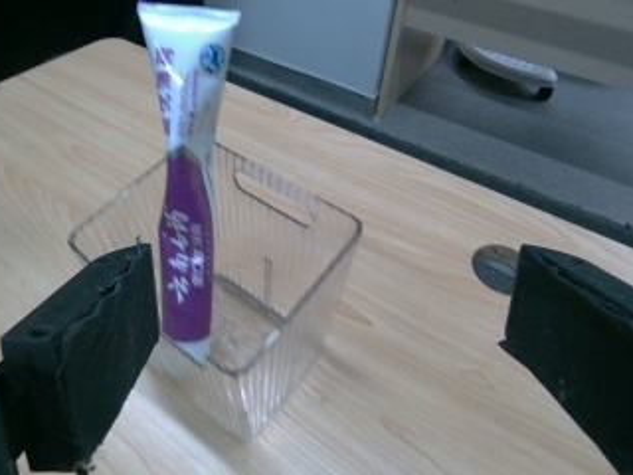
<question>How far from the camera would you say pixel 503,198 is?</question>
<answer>Approximately 39.3 centimetres.</answer>
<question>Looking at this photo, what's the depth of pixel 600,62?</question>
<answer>Approximately 109.6 centimetres.</answer>
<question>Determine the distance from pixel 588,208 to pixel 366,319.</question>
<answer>Approximately 123.3 centimetres.</answer>
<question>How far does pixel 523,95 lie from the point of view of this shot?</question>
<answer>Approximately 166.9 centimetres.</answer>
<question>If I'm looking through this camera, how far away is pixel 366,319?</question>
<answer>Approximately 30.0 centimetres.</answer>
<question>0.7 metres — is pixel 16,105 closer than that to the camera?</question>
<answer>Yes.</answer>
